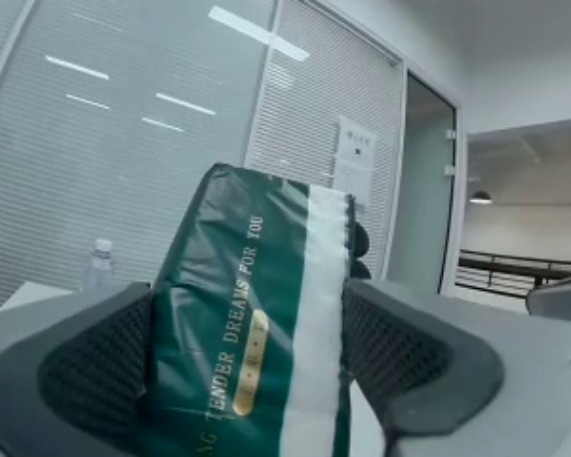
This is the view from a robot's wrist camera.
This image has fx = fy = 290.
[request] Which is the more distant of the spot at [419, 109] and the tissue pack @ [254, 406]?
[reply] The spot at [419, 109].
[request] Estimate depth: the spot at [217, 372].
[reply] 3.2 in.
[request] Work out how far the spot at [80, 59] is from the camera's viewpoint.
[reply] 31.5 in.
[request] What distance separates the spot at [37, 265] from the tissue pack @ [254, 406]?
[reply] 46.7 in.
